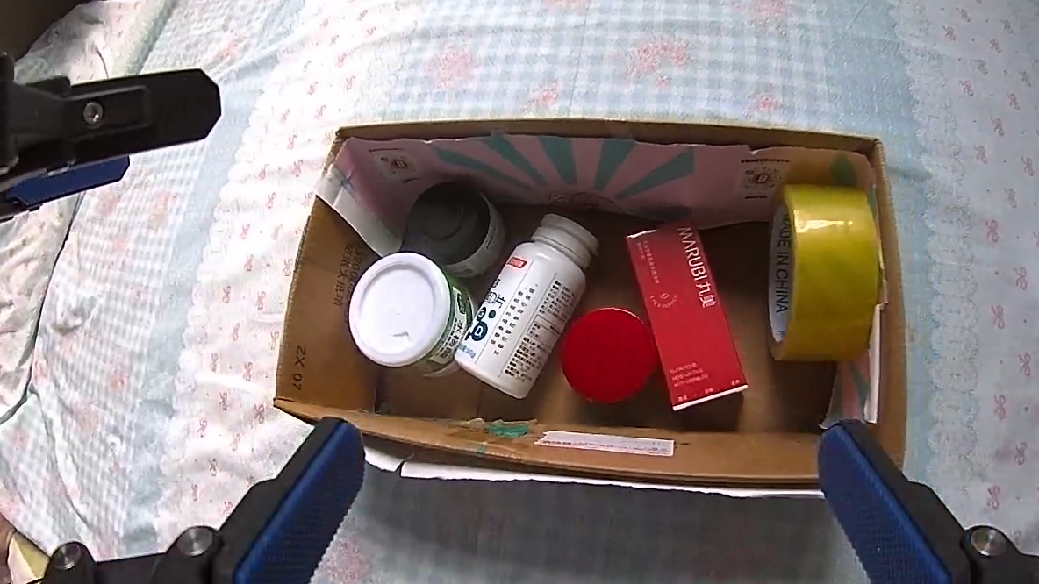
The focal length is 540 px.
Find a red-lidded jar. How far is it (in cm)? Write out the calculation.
Pixel: (605, 353)
Opposite edges: (597, 308), (618, 403)
Span in pixels = sqrt((618 - 597)^2 + (403 - 308)^2) = 97 px
True span: about 5.4 cm
Distance = focal length * true span / span in pixels = 540 * 5.4 / 97 = 30.1 cm
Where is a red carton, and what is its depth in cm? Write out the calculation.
Pixel: (688, 314)
Opposite edges: (661, 226), (711, 400)
Span in pixels = sqrt((711 - 661)^2 + (400 - 226)^2) = 181 px
True span: about 10.2 cm
Distance = focal length * true span / span in pixels = 540 * 10.2 / 181 = 30.4 cm
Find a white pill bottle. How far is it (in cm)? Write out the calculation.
Pixel: (540, 305)
Opposite edges: (485, 382), (575, 224)
Span in pixels = sqrt((575 - 485)^2 + (382 - 224)^2) = 182 px
True span: about 10.6 cm
Distance = focal length * true span / span in pixels = 540 * 10.6 / 182 = 31.5 cm
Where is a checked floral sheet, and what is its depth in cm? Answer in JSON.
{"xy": [719, 5], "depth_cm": 39.4}
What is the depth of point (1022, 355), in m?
0.276
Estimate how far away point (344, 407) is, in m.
0.304
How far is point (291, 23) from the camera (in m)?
0.498
